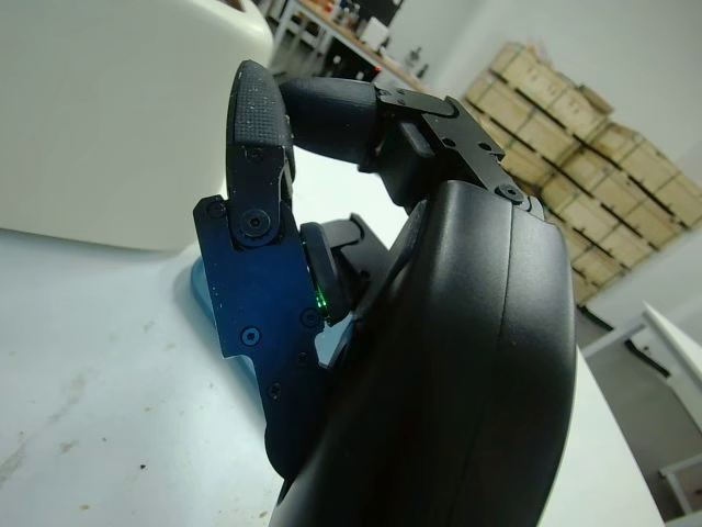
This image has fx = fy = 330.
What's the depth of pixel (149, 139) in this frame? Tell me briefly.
Pixel (149, 139) sits 18.0 cm from the camera.
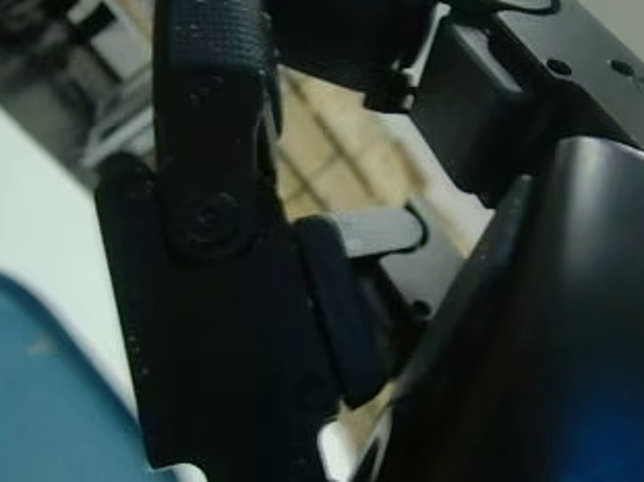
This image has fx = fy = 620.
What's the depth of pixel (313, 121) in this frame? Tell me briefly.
Pixel (313, 121) sits 297.7 cm from the camera.
